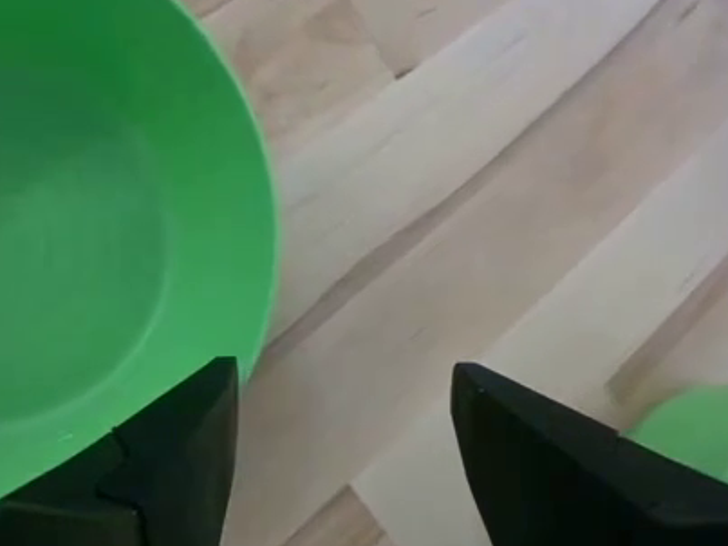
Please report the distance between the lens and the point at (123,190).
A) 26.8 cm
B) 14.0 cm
B
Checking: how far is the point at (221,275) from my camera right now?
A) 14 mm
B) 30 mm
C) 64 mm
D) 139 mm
D
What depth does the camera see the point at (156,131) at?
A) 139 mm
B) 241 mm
A
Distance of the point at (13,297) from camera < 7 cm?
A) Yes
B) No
B
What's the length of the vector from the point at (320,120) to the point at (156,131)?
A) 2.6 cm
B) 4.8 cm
B
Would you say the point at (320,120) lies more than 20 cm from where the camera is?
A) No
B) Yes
A
